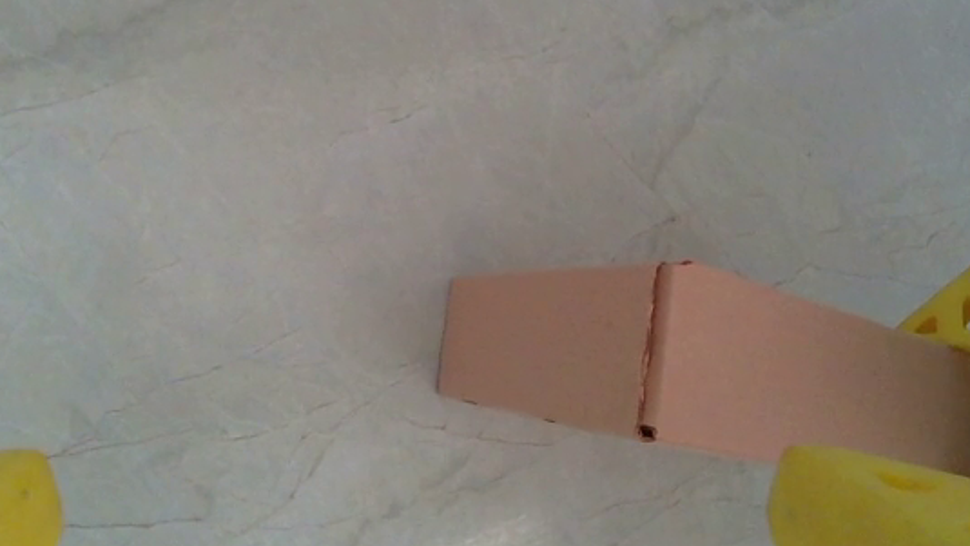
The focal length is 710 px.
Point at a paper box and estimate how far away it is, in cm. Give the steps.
Pixel: (684, 354)
Edges: (712, 450), (740, 278)
Size in pixels = sqrt((740 - 712)^2 + (450 - 278)^2) = 174 px
Physical size: about 3.9 cm
Depth = focal length * physical size / size in pixels = 710 * 3.9 / 174 = 15.9 cm
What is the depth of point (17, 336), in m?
0.197
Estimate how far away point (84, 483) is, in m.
0.201
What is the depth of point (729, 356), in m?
0.161
